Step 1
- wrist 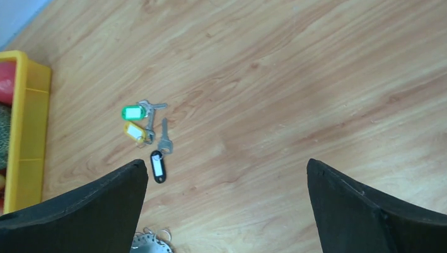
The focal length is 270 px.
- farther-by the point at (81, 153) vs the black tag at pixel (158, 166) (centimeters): 8
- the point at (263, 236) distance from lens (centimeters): 32
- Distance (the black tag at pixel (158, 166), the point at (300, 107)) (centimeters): 21
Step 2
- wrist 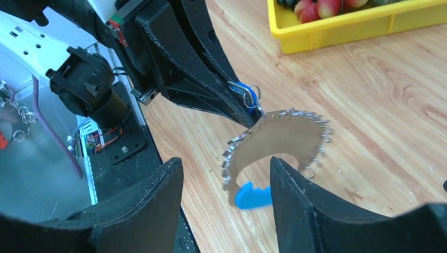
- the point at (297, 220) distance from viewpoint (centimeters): 9
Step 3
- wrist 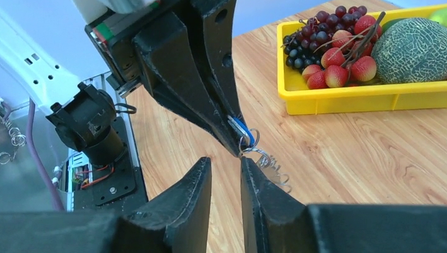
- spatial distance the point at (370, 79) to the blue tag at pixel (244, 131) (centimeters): 38
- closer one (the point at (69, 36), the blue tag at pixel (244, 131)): blue tag at pixel (244, 131)
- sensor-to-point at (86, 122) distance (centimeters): 39
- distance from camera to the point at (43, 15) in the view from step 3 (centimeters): 58
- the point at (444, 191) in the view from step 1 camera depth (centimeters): 25
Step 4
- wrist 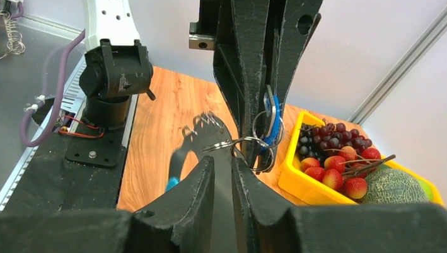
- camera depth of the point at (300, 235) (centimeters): 3
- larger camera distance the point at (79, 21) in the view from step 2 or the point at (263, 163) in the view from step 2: point at (263, 163) in the view from step 2
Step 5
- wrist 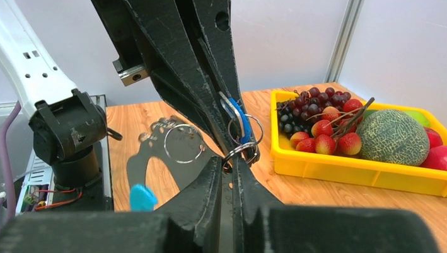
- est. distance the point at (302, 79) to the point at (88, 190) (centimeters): 71
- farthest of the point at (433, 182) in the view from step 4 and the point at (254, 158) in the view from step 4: point at (433, 182) in the view from step 4
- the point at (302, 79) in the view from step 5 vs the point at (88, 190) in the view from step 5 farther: point at (302, 79) in the view from step 5
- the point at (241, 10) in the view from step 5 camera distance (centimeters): 70
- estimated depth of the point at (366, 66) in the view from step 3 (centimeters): 43
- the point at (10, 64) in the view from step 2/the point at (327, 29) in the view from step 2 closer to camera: point at (327, 29) in the view from step 2
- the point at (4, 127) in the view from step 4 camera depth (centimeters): 38
